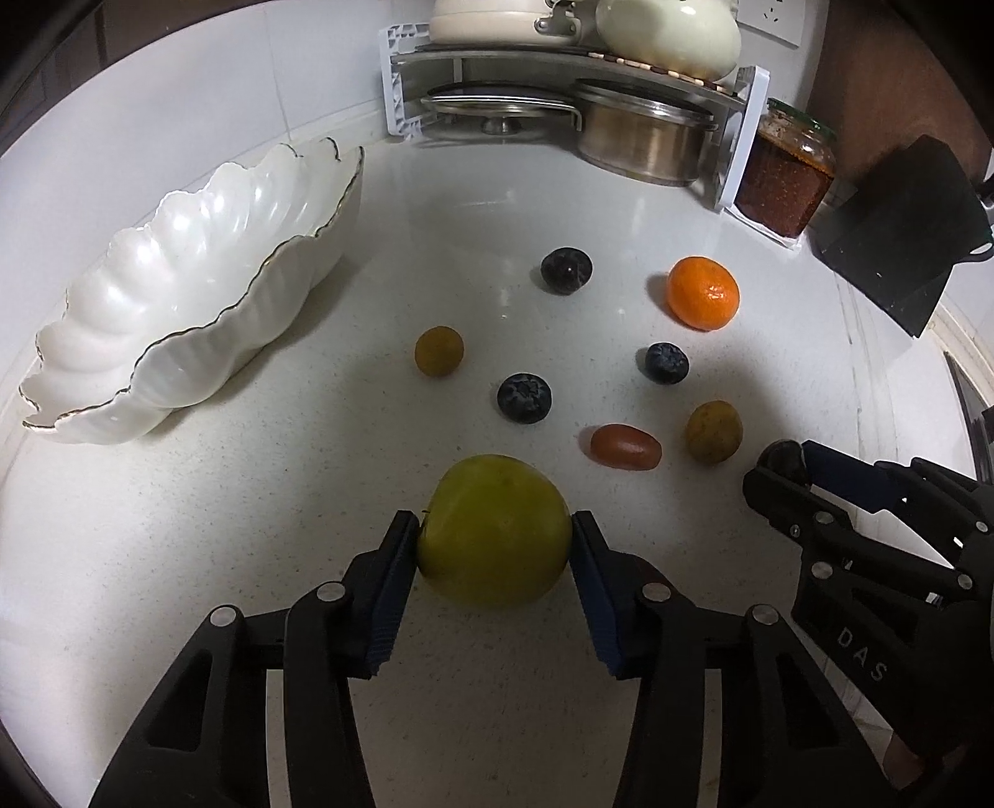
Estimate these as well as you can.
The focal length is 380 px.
Tell me if the red tomato is wider than 3.6 cm. Answer yes or no.
no

Which would the camera see as farther away: the scalloped bowl or the red tomato?
scalloped bowl

Please report the distance between the lens and the white bench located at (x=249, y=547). Report lengths in centimeters. Number only.
13.0

how far away is the green fruit from the camera in this shot
Report lengths in centimeters. Number only.
9.3

